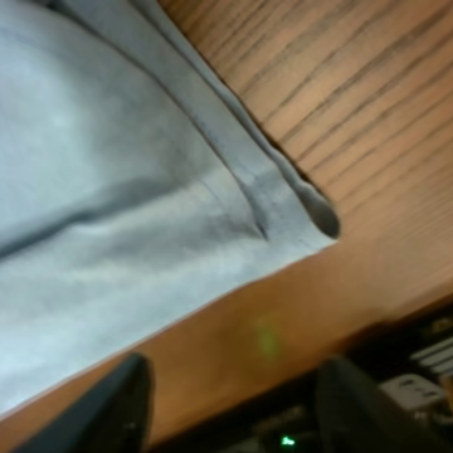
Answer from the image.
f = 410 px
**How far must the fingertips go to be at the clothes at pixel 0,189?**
4.1 inches

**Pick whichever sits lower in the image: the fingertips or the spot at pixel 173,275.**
the fingertips

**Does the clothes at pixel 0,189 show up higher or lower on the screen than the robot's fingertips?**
higher

